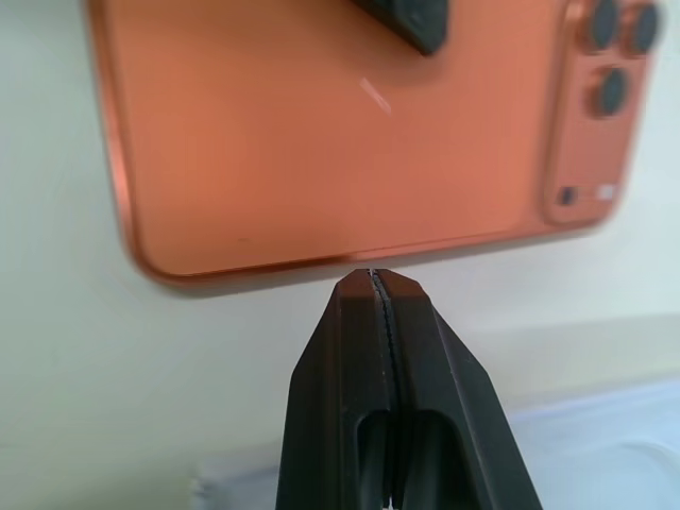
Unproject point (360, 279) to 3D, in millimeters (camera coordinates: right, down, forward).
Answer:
(5, 5, 86)

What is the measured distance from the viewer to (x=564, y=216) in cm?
18.6

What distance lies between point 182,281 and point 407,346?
3.31 inches

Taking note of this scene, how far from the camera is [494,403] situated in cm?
6.2

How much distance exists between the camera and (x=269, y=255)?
136 millimetres

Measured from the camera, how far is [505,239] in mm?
174

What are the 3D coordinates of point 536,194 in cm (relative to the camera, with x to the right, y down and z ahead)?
(8.7, -2.6, 18.0)

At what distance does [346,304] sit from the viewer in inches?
2.96

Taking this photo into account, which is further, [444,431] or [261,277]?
[261,277]

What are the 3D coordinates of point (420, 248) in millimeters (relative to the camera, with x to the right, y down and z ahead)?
(32, -2, 158)

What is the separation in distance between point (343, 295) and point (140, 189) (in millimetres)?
77

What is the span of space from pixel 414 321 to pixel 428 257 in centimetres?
9.1

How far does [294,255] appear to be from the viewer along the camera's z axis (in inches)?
5.47

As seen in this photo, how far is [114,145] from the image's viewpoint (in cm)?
11.8

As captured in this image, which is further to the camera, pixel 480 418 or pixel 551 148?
pixel 551 148

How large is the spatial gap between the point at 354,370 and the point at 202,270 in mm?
80

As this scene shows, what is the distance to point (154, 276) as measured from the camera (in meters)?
0.12

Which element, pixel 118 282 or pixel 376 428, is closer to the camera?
pixel 376 428

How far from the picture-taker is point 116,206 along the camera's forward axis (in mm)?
123

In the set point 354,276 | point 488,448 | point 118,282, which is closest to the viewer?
point 488,448

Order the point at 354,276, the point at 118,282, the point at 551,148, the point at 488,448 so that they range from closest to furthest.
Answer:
1. the point at 488,448
2. the point at 354,276
3. the point at 118,282
4. the point at 551,148
